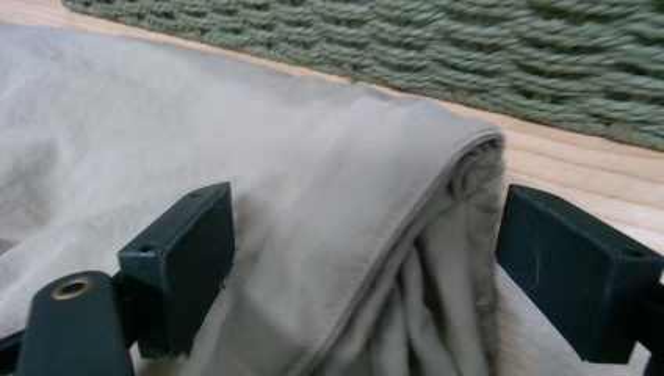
[request] Tell me which of pixel (614, 140) and the garment @ (368, 227) is more distant from the lens. Answer in a sentence.
[reply] I think pixel (614, 140).
[request] Give me the depth of pixel (591, 325). (Unit: centimeters) Tell me briefly.
[reply] About 6.5 cm.
[request] i need the depth for pixel (121, 218)
(Unit: centimeters) Tell me briefly.
[reply] Somewhere near 11.0 cm.
[request] How far away from the viewer does pixel (332, 130) sit (centimeters)? Tell me briefly.
[reply] Somewhere near 10.4 cm.
